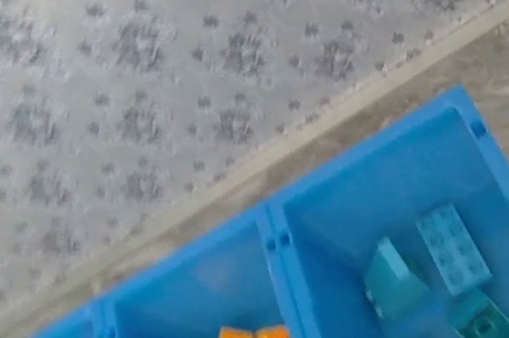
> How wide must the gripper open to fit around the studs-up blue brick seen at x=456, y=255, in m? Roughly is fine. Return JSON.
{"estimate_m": 0.03}
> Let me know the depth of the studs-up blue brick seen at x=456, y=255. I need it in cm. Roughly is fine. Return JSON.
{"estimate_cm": 43}
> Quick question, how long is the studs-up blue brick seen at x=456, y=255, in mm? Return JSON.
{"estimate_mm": 65}
